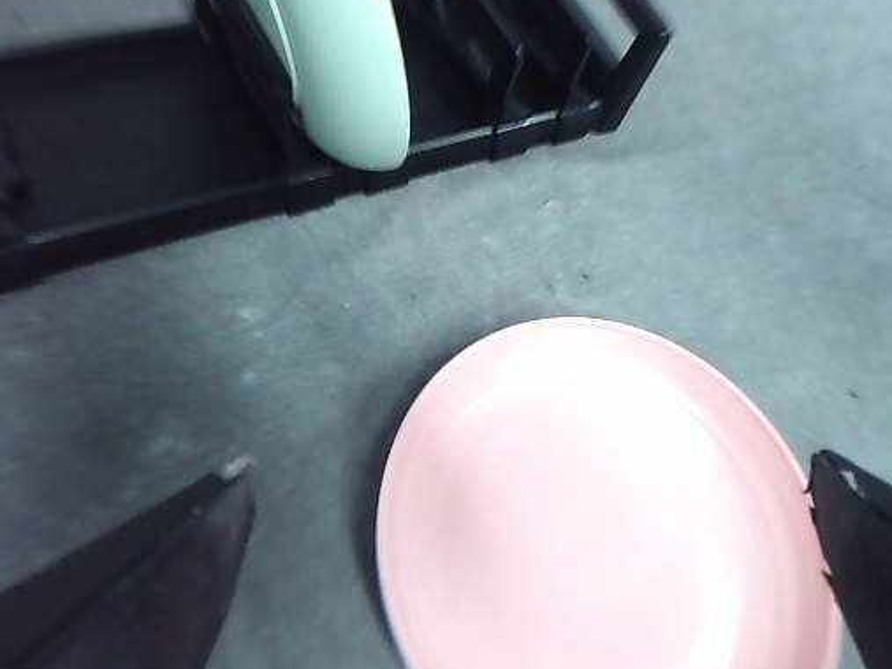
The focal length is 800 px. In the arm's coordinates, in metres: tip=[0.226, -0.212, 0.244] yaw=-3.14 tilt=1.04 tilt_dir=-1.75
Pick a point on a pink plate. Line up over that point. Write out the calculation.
Pink plate: at (597, 541)
Going straight down, the gripper lands: below the picture
Gap right in the picture ≈ 0.092 m
Gap up in the picture ≈ 0.075 m
Picture right, in the arm's axes = (cos(yaw), sin(yaw)) = (cos(-3.14), sin(-3.14)) = (-1.000, -0.002)
Picture up, in the arm's axes = (-sin(yaw), cos(yaw)) = (0.002, -1.000)
Move = gap right × picture right + gap up × picture up = 0.092 × (-1.000, -0.002) + 0.075 × (0.002, -1.000) = (-0.092, -0.075) m
New position = tip + move = (0.226, -0.212) + (-0.092, -0.075) = (0.134, -0.287) m
Distance to move = √((-0.092)² + (-0.075)²) = 0.119 m
Already lined up (within 0.02 m)? 0.119 ≥ 0.02, so no
